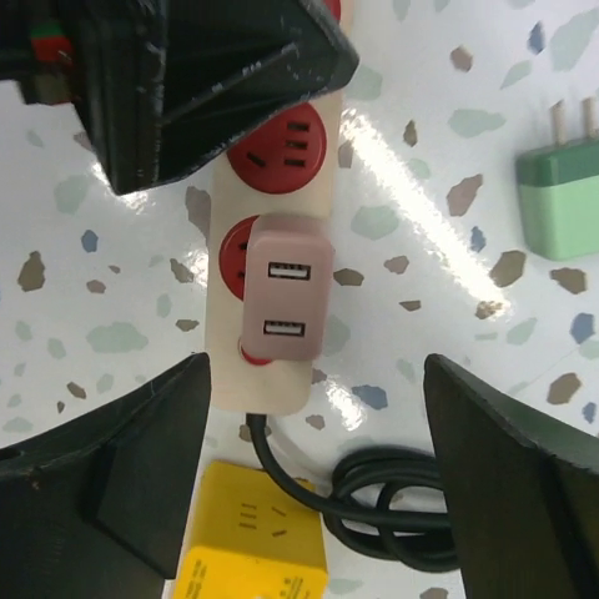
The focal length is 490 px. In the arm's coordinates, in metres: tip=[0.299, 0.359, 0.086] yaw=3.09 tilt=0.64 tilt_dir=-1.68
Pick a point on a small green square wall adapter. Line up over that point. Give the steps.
Small green square wall adapter: pixel (577, 200)
Where the gripper would land: (315, 360)
Error right in the image ~ 0.104 m
Error up in the image ~ 0.048 m
Image right, in the arm's axes = (cos(yaw), sin(yaw)) = (cos(3.09), sin(3.09)) = (-0.999, 0.052)
Image up, in the arm's axes = (-sin(yaw), cos(yaw)) = (-0.052, -0.999)
Move = error right * image right + error up * image up = 0.104 * (-0.999, 0.052) + 0.048 * (-0.052, -0.999) = (-0.106, -0.043) m
New position = tip + move = (0.299, 0.359) + (-0.106, -0.043) = (0.193, 0.316) m
Length of the move = sqrt((-0.106)**2 + (-0.043)**2) = 0.114 m
Lined up already (within 0.02 m)? 0.114 >= 0.02, so no
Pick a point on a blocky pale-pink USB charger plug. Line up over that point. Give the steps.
Blocky pale-pink USB charger plug: pixel (282, 293)
Where the gripper would land: (315, 360)
Error right in the image ~ -0.010 m
Error up in the image ~ 0.023 m
Image right, in the arm's axes = (cos(yaw), sin(yaw)) = (cos(3.09), sin(3.09)) = (-0.999, 0.052)
Image up, in the arm's axes = (-sin(yaw), cos(yaw)) = (-0.052, -0.999)
Move = error right * image right + error up * image up = -0.010 * (-0.999, 0.052) + 0.023 * (-0.052, -0.999) = (0.009, -0.023) m
New position = tip + move = (0.299, 0.359) + (0.009, -0.023) = (0.308, 0.336) m
Length of the move = sqrt(0.009**2 + (-0.023)**2) = 0.025 m
Lined up already (within 0.02 m)? 0.025 >= 0.02, so no
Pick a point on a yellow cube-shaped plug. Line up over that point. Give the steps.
Yellow cube-shaped plug: pixel (248, 555)
Where the gripper would land: (315, 360)
Error right in the image ~ -0.026 m
Error up in the image ~ -0.089 m
Image right, in the arm's axes = (cos(yaw), sin(yaw)) = (cos(3.09), sin(3.09)) = (-0.999, 0.052)
Image up, in the arm's axes = (-sin(yaw), cos(yaw)) = (-0.052, -0.999)
Move = error right * image right + error up * image up = -0.026 * (-0.999, 0.052) + (-0.089) * (-0.052, -0.999) = (0.031, 0.088) m
New position = tip + move = (0.299, 0.359) + (0.031, 0.088) = (0.330, 0.447) m
Length of the move = sqrt(0.031**2 + 0.088**2) = 0.093 m
Lined up already (within 0.02 m)? 0.093 >= 0.02, so no
